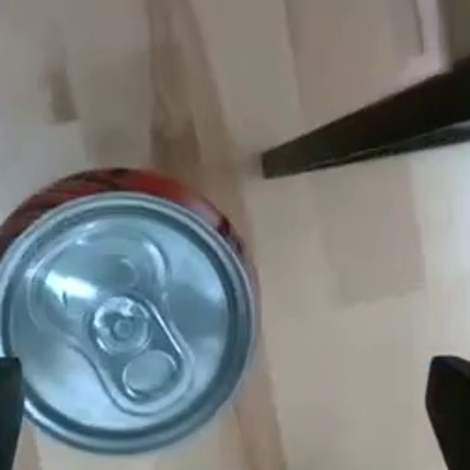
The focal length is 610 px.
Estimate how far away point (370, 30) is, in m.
0.245
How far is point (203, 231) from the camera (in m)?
0.121
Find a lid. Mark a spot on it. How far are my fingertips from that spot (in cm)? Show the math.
Where the fingertips would meet: at (241, 389), depth: about 10.9 cm
Lid: at (121, 307), depth: about 12.2 cm
Forward = object depth - fingertip depth = 12.2 - 10.9 = 1.3 cm
Right of the fingertips: about -2.3 cm
Down from the fingertips: about -1.4 cm
Total distance = sqrt(forward^2 + right^2 + down^2) = sqrt(1.3^2 + (-2.3)^2 + (-1.4)^2) = 3.0 cm
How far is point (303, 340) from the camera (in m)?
0.255
